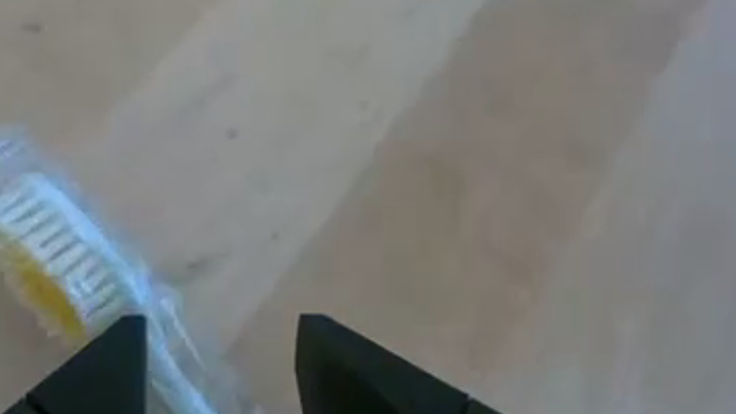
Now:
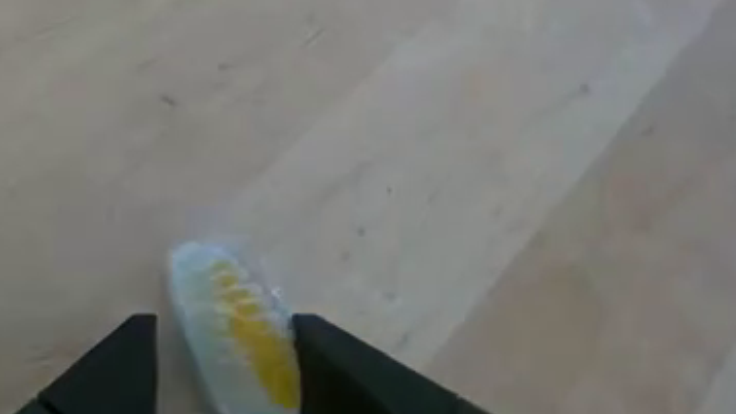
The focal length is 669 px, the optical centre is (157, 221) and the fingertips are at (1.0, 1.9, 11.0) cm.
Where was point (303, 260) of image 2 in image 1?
[175, 165]
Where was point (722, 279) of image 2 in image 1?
[569, 157]
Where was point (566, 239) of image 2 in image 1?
[423, 131]
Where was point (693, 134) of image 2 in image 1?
[535, 30]
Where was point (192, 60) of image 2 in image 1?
out of view
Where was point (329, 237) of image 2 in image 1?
[199, 143]
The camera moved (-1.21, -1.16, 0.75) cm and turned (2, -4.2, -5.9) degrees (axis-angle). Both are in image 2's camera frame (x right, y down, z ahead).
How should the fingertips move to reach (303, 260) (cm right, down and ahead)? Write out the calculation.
Match in image 1: (175, 165)
Lens distortion: small
Without the rotation = (175, 165) rotated by (-2, 4.2, 5.9) degrees = (229, 193)
Parallax in x = 229 − 303 = -74 px
Pixels from centre = 229 − 157 = 72 px
Depth = (focal length × move right − pixels from centre × move ahead) ÷ parallax = (669 × (-1.21) − 72 × 0.75) ÷ (-74) = (-809.49 − 54) ÷ (-74) = -863.49 ÷ (-74) = 11.7 cm
Right of the camera = (x − centre x) × depth ÷ focal length = (303 − 157) × 11.7 ÷ 669 = 2.6 cm
Down from the camera = (y − centre y) × depth ÷ focal length = (260 − 221) × 11.7 ÷ 669 = 0.7 cm
Offset = (right, down, depth) − fingertips = (2.6, 0.7, 11.7) − (1.0, 1.9, 11.0) = (1.6, -1.2, 0.7) cm
Between the fingers? maybe
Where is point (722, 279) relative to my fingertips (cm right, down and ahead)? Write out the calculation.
Match in image 1: (569, 157)
Lens distortion: small
Without the rotation = (569, 157) rotated by (-2, 4.2, 5.9) degrees = (643, 225)
Parallax in x = 643 − 722 = -79 px
Pixels from centre = 643 − 157 = 486 px
Depth = (focal length × move right − pixels from centre × move ahead) ÷ parallax = (669 × (-1.21) − 486 × 0.75) ÷ (-79) = (-809.49 − 364.5) ÷ (-79) = -1173.99 ÷ (-79) = 14.9 cm
Right of the camera ≈ 12.8 cm
Down from the camera ≈ 1.3 cm
Offset = (right, down, depth) − fingertips = (12.8, 1.3, 14.9) − (1.0, 1.9, 11.0) = (11.8, -0.6, 3.9) cm
Between the fingers? no
